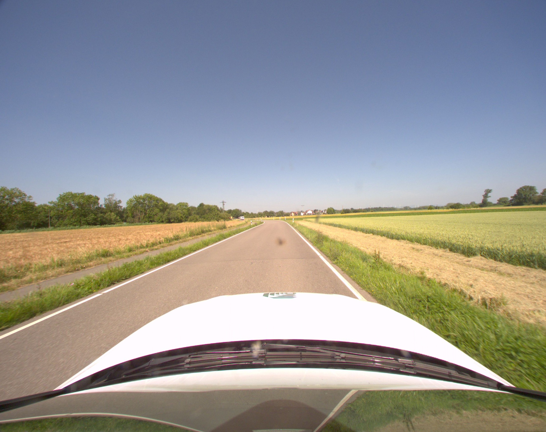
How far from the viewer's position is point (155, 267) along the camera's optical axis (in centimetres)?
702

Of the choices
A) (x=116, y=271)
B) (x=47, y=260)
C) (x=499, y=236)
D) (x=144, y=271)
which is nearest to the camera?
(x=116, y=271)

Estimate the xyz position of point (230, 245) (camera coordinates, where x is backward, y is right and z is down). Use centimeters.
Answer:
(-1165, -265, 170)

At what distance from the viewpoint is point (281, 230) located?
21.1m

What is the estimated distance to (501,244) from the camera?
8.18m

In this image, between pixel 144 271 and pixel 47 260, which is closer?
pixel 144 271

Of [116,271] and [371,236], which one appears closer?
[116,271]

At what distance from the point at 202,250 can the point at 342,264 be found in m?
6.94

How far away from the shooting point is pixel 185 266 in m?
6.89

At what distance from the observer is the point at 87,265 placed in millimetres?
8758

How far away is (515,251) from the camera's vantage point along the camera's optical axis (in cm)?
728

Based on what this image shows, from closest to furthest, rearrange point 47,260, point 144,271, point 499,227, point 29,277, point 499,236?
point 144,271
point 29,277
point 47,260
point 499,236
point 499,227

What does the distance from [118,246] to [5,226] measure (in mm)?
86467

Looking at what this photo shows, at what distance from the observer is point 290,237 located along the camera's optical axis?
14.3m

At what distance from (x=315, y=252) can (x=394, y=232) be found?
32.7ft

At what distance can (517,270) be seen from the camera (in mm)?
6570

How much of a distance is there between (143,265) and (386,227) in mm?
18314

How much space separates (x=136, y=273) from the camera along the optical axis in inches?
245

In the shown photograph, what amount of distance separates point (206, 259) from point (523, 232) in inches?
738

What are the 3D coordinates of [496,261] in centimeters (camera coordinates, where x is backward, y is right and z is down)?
(-770, 828, 172)

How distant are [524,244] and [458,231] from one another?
7190mm

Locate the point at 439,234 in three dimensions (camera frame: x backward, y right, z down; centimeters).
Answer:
(-1213, 966, 115)

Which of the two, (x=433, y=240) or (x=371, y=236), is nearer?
(x=433, y=240)
